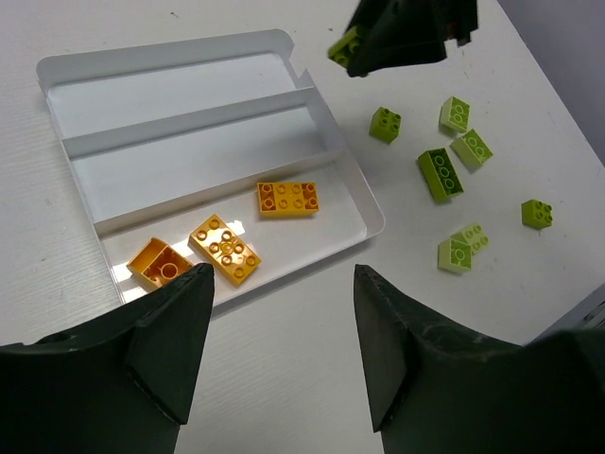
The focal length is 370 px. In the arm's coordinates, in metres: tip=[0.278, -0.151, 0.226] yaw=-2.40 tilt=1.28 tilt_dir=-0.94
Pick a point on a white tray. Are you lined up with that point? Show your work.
White tray: pixel (171, 128)
Spot straight below the gripper: (210, 330)
Error right in the image ≈ -0.058 m
Error up in the image ≈ 0.194 m
Image right, in the arm's axes = (cos(yaw), sin(yaw)) = (cos(-2.40), sin(-2.40)) = (-0.737, -0.675)
Image up, in the arm's axes = (-sin(yaw), cos(yaw)) = (0.675, -0.737)
Move = error right * image right + error up * image up = -0.058 * (-0.737, -0.675) + 0.194 * (0.675, -0.737) = (0.174, -0.104) m
Goal = tip + move = (0.278, -0.151) + (0.174, -0.104) = (0.452, -0.255) m
Distance to move = sqrt(0.174^2 + (-0.104)^2) = 0.203 m
Lined up (within 0.02 m)? 0.203 >= 0.02, so no
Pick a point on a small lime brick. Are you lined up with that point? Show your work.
Small lime brick: pixel (385, 125)
Spot straight below the gripper: (210, 330)
Error right in the image ≈ 0.185 m
Error up in the image ≈ 0.249 m
Image right, in the arm's axes = (cos(yaw), sin(yaw)) = (cos(-2.40), sin(-2.40)) = (-0.737, -0.675)
Image up, in the arm's axes = (-sin(yaw), cos(yaw)) = (0.675, -0.737)
Move = error right * image right + error up * image up = 0.185 * (-0.737, -0.675) + 0.249 * (0.675, -0.737) = (0.032, -0.308) m
Goal = tip + move = (0.278, -0.151) + (0.032, -0.308) = (0.310, -0.459) m
Distance to move = sqrt(0.032^2 + (-0.308)^2) = 0.310 m
Lined up (within 0.02 m)? 0.310 >= 0.02, so no
